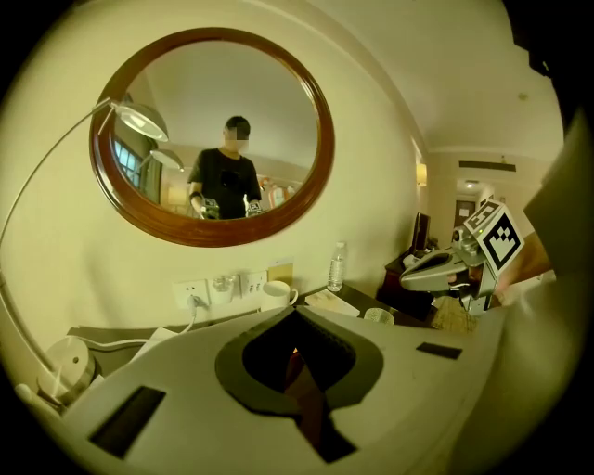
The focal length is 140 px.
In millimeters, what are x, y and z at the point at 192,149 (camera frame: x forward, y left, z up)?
(278, 254, 219)

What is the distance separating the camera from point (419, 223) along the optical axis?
3.392ft

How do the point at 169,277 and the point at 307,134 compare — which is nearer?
the point at 169,277

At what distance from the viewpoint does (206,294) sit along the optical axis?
0.348 m

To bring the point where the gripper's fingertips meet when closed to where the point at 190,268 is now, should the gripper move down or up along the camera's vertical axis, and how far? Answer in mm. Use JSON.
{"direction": "down", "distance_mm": 35}

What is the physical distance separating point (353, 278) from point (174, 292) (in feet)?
2.782

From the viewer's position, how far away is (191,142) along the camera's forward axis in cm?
27.2

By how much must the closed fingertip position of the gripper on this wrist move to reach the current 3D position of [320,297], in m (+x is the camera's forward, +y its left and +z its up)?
(0.404, -0.101, -0.186)

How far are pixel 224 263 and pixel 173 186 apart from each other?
24.4cm

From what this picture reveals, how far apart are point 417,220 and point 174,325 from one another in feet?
5.591

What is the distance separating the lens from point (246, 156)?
0.350 meters

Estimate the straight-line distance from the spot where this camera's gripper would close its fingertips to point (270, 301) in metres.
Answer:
0.286

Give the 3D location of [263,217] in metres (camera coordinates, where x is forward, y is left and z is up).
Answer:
(0.396, 0.085, 0.053)

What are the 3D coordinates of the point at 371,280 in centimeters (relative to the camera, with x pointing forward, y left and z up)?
(97.8, -61.4, -34.9)

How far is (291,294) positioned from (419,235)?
4.702 ft

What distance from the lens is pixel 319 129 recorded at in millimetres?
469

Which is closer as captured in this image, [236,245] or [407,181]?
[236,245]

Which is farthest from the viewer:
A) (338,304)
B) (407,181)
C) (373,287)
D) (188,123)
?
(407,181)

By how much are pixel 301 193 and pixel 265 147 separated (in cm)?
18.4

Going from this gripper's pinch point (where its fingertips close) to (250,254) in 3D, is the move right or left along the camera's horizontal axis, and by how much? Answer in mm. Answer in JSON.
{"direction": "left", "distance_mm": 137}

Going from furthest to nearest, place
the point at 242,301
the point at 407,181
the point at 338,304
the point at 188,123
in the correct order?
the point at 407,181
the point at 338,304
the point at 242,301
the point at 188,123

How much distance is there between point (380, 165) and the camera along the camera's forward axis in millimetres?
810

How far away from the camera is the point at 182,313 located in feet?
1.032

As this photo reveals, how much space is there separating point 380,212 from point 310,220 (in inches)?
25.40

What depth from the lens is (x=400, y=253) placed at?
4.534 ft

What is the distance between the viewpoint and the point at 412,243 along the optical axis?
110.0 cm

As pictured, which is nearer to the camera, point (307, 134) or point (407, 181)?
point (307, 134)
